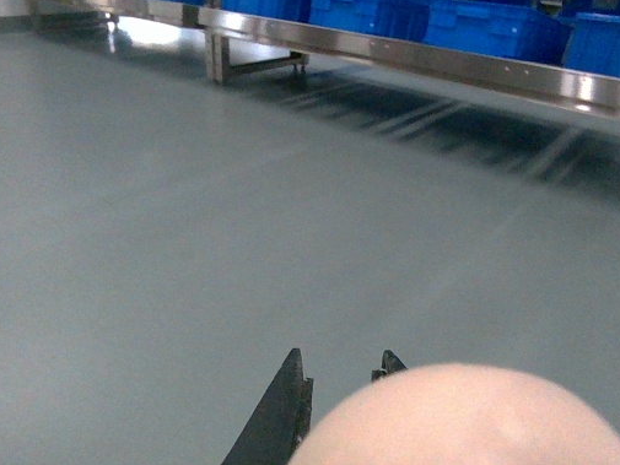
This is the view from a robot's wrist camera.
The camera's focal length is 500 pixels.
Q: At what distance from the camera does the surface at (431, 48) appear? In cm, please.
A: The camera is 161.0 centimetres from the surface at (431, 48).
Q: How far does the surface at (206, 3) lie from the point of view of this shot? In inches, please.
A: That's 90.1 inches.
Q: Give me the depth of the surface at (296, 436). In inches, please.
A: 3.7 inches, roughly.
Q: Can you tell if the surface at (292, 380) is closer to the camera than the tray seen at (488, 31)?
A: yep
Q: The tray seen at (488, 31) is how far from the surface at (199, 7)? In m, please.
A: About 1.275 metres.
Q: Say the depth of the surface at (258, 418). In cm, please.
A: Close to 9.4 centimetres.
